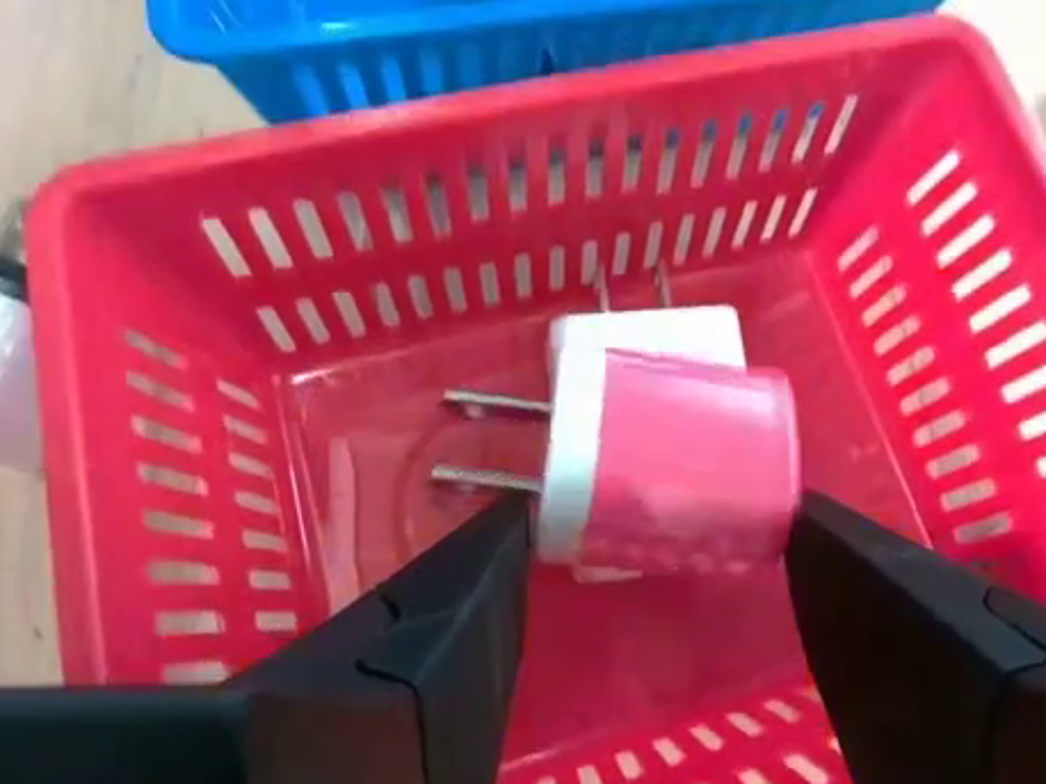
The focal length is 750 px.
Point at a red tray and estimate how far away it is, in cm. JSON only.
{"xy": [174, 252], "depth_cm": 11.7}
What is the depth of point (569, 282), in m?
0.159
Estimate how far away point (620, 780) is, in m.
0.123
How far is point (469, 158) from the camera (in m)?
0.128
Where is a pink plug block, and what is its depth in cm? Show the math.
Pixel: (679, 467)
Edge pixels: (548, 452), (798, 479)
Apparent size = sqrt((798 - 548)^2 + (479 - 452)^2) = 251 px
Real size ≈ 3.6 cm
Depth = focal length * real size / apparent size = 750 * 3.6 / 251 = 10.8 cm
